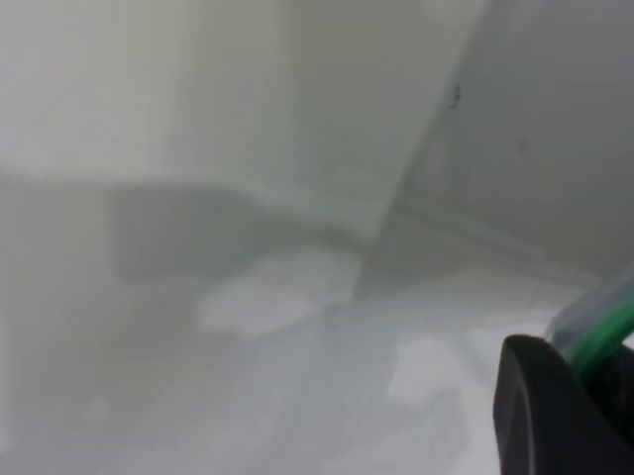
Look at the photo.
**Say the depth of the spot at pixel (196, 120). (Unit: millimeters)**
165 mm.

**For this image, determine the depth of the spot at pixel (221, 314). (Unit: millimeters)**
169 mm.

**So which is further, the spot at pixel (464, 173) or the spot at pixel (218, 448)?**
The spot at pixel (464, 173).

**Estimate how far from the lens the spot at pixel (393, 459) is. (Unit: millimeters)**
190 mm.

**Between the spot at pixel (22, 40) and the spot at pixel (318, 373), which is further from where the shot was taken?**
The spot at pixel (318, 373).

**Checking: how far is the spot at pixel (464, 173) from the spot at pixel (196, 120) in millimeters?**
86 mm.

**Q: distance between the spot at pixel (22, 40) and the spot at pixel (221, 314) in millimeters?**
85 mm.

